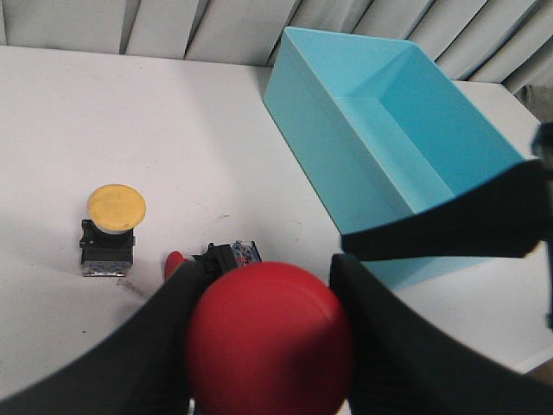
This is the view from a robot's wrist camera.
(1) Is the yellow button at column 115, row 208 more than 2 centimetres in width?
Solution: yep
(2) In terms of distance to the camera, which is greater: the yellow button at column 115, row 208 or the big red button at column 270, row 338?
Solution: That's the yellow button.
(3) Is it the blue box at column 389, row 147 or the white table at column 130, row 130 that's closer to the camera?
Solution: Pretty sure it's the white table.
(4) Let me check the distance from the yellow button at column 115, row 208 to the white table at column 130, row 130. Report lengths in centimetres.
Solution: Somewhere around 17 centimetres.
